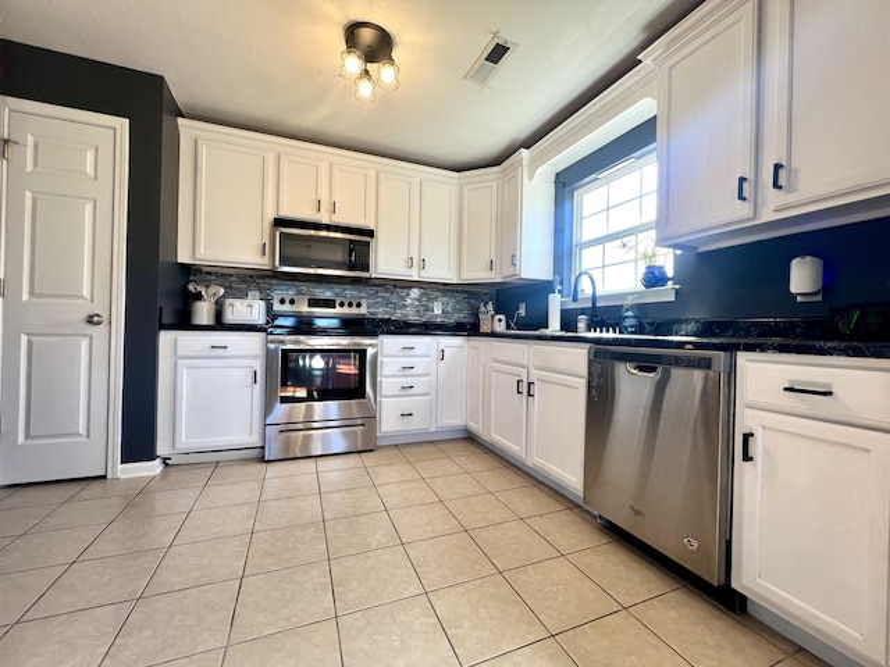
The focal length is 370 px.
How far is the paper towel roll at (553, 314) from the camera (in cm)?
279.9
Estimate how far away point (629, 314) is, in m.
2.199
